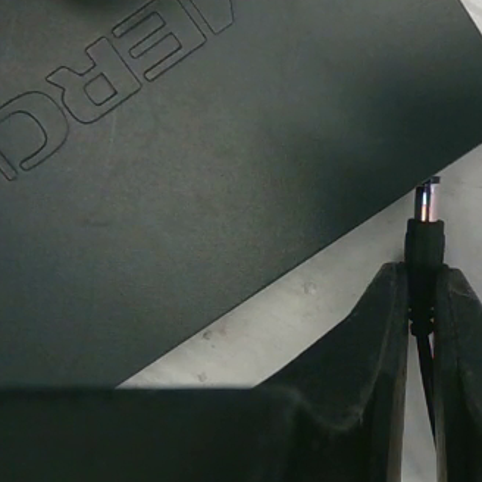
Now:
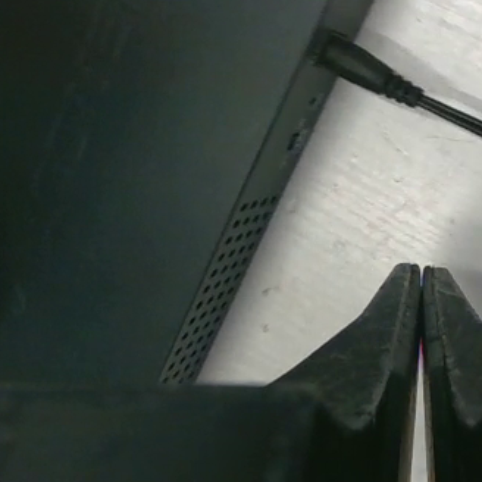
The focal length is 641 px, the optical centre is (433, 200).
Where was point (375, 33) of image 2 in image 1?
hidden
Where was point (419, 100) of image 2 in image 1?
moved
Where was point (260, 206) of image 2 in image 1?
moved
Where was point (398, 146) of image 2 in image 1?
hidden
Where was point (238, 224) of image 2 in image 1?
moved
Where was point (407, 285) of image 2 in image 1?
on the gripper
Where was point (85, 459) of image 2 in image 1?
on the gripper
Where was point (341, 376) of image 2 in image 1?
on the gripper
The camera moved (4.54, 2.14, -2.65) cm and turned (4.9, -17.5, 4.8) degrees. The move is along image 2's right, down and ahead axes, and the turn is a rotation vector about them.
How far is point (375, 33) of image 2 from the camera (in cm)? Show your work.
Match in image 1: hidden, so can't triangulate
Estimated depth ≈ 16.6 cm
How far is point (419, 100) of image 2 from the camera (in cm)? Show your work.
Match in image 1: it moved, so can't triangulate
Estimated depth ≈ 16.2 cm
